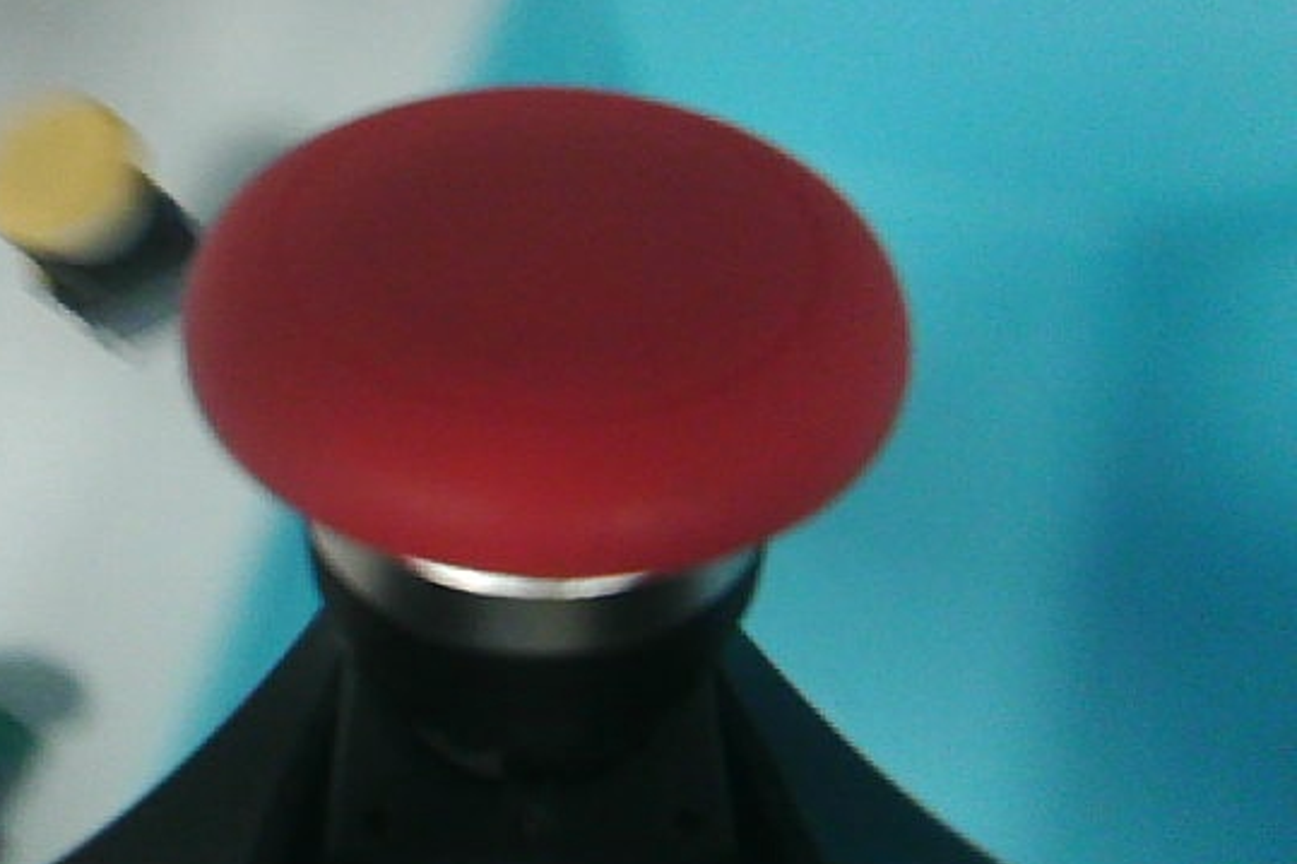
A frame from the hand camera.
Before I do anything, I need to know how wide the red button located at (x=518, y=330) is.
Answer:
I'd say 1.6 in.
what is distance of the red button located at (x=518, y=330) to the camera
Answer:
Somewhere near 2.5 in.
